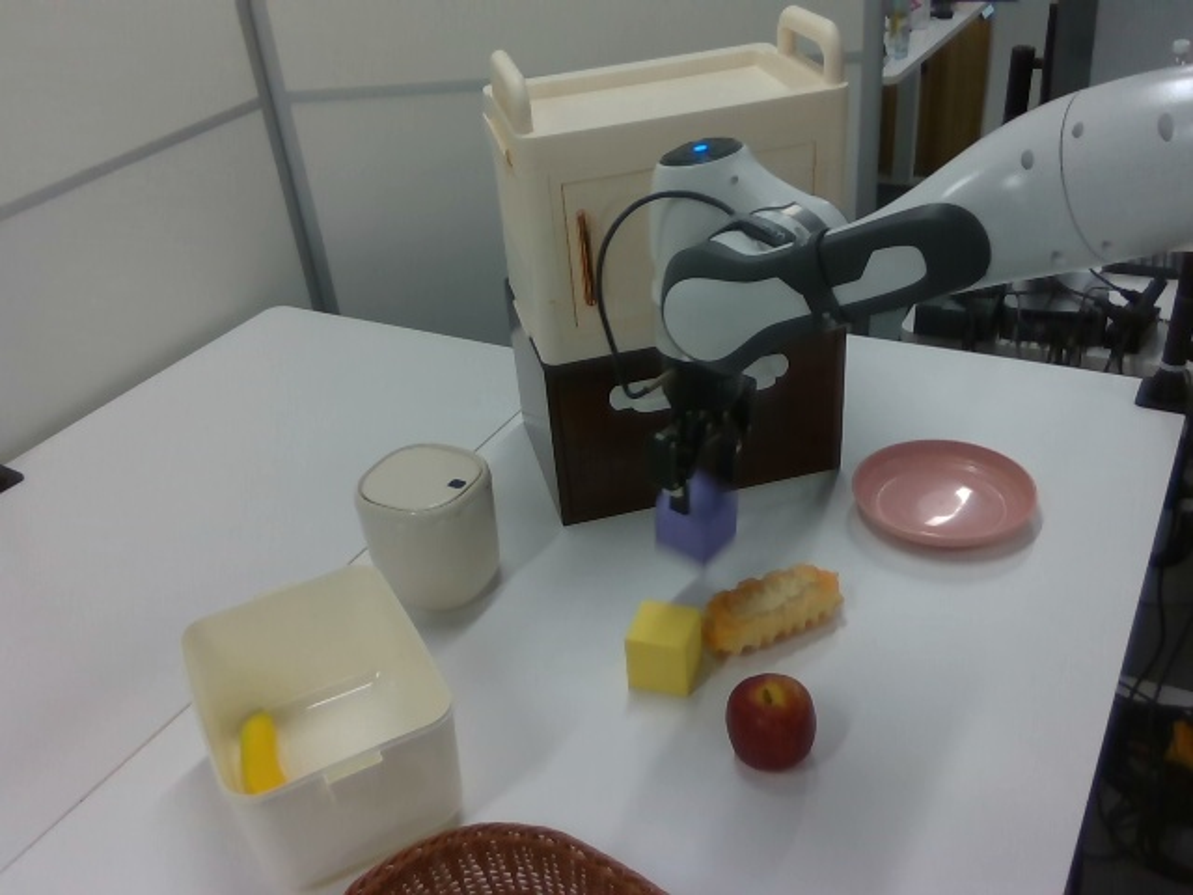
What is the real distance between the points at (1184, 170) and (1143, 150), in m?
0.03
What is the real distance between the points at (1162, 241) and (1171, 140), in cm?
6.4
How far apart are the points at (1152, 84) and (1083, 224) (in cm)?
8.5
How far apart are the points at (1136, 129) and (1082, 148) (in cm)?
3.1
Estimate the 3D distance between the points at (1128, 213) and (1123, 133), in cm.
4.6
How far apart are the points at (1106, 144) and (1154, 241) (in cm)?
6.6
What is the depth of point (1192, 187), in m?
0.64
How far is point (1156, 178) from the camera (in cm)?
64.5
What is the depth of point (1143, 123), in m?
0.65
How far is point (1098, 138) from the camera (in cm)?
66.4
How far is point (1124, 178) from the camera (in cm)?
65.6
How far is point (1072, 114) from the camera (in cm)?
68.4
